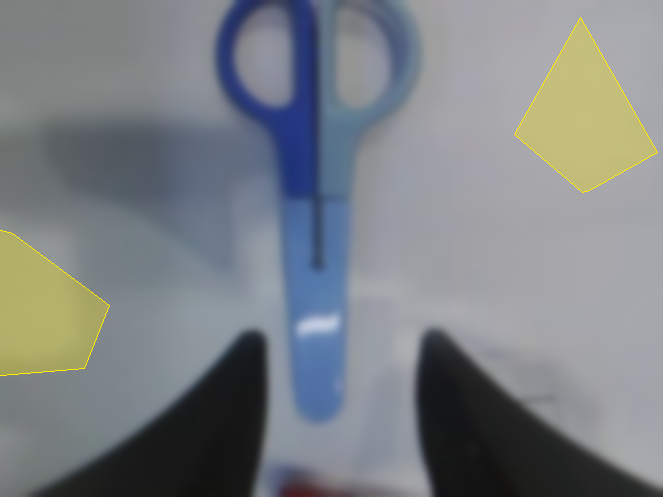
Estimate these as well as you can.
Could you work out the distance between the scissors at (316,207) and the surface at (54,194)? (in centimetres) 7.8 cm
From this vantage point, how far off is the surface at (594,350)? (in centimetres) 14.6 cm
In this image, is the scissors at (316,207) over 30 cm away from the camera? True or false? false
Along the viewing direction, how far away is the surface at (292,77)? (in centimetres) 13.7 cm
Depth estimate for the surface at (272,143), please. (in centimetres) 14.1 cm
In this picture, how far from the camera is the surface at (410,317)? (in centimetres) 14.9 cm
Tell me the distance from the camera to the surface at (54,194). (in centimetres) 15.1 cm
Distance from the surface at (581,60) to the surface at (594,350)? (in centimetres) 8.0 cm
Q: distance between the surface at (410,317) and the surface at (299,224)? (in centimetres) 4.3 cm
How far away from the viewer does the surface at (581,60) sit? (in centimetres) 13.1 cm
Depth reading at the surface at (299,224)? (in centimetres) 14.1 cm
